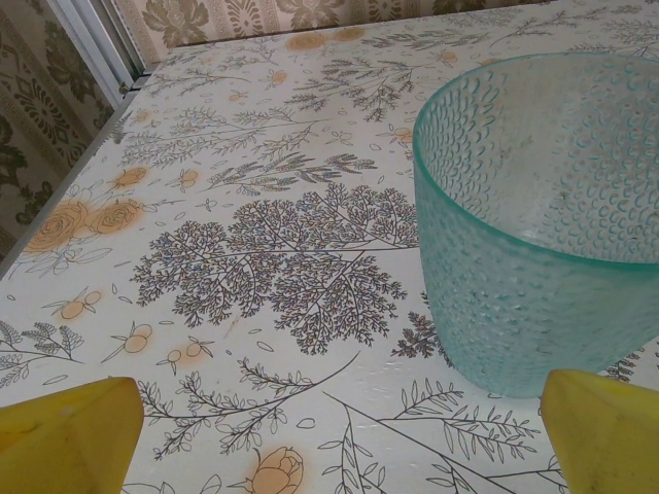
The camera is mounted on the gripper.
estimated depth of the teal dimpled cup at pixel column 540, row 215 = 147 millimeters
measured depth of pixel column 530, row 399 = 146 millimeters
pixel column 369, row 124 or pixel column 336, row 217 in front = pixel column 336, row 217
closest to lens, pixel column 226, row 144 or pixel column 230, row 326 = pixel column 230, row 326
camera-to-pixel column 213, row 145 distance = 283 millimeters
